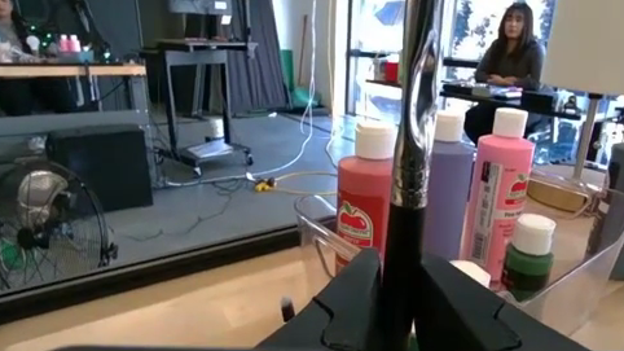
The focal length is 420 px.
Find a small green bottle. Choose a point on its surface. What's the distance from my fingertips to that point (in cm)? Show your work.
Where the fingertips would meet: pixel (393, 266), depth ≈ 11.0 cm
Small green bottle: pixel (527, 260), depth ≈ 30.0 cm
Ahead = object depth − fingertip depth = 30.0 − 11.0 = 19.0 cm
Right of the fingertips ≈ 11.4 cm
Down from the fingertips ≈ 3.0 cm
Straight-line distance = √(ahead² + right² + down²) = √(19.0² + 11.4² + 3.0²) = 22.4 cm
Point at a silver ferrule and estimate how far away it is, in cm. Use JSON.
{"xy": [423, 7], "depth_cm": 7.7}
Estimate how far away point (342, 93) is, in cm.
506.6
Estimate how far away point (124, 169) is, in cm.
247.5
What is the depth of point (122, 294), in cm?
36.8
